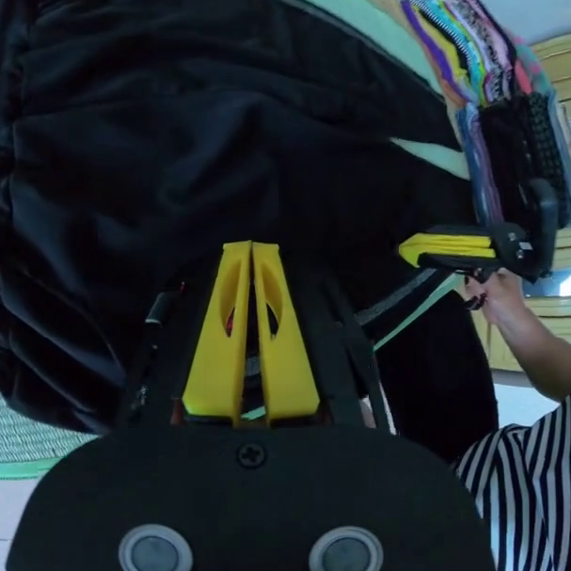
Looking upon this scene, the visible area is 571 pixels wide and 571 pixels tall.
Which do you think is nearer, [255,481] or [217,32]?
[255,481]

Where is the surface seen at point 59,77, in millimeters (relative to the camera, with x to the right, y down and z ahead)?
(-182, -168, 119)

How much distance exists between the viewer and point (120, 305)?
0.569ft

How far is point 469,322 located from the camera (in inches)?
20.50

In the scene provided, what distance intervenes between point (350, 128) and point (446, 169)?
39.3 centimetres

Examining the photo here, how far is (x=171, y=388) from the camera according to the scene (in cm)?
6.5

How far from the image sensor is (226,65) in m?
0.212

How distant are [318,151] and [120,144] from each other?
21.3cm

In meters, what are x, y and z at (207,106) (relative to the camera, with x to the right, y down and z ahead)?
(-0.070, -0.166, 0.203)

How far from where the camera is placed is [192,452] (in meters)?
0.049

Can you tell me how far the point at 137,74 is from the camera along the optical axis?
0.162 m

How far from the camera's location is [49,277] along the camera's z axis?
144mm

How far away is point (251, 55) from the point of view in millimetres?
228

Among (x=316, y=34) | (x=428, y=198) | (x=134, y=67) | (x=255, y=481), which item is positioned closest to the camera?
(x=255, y=481)

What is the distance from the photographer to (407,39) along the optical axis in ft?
1.757

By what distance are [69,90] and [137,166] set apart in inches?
3.84

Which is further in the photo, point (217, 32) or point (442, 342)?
point (442, 342)

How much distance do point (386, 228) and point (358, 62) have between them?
30.3 cm

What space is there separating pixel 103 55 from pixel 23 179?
0.131m

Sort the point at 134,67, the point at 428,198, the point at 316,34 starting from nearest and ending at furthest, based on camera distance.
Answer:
the point at 134,67 < the point at 316,34 < the point at 428,198

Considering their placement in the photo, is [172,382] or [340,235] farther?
[340,235]

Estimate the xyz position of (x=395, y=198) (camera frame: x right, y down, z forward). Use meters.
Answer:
(0.171, -0.127, 0.374)

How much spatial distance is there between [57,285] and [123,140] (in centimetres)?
12.6
